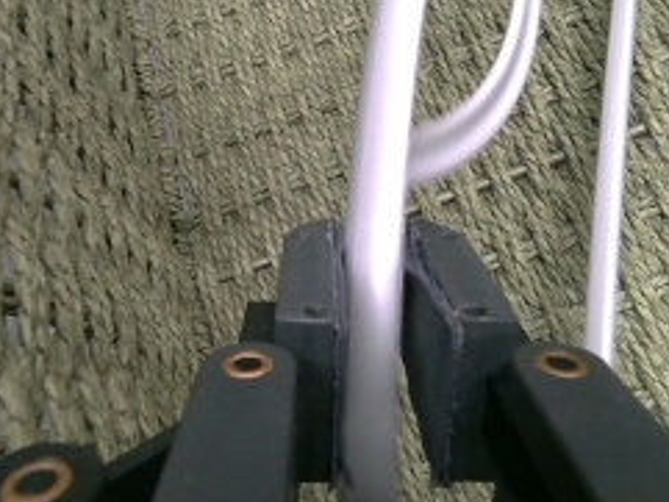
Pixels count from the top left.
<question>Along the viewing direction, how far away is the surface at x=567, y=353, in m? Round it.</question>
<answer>I'd say 0.08 m.</answer>
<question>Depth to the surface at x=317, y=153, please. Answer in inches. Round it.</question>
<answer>Close to 8 in.</answer>
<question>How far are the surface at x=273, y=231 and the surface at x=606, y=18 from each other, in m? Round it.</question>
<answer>approx 0.13 m</answer>
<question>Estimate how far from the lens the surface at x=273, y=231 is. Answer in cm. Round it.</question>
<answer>Maybe 20 cm.</answer>
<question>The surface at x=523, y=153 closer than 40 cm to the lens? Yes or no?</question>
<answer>Yes</answer>
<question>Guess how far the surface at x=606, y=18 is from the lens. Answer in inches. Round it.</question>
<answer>About 8 in from the camera.</answer>
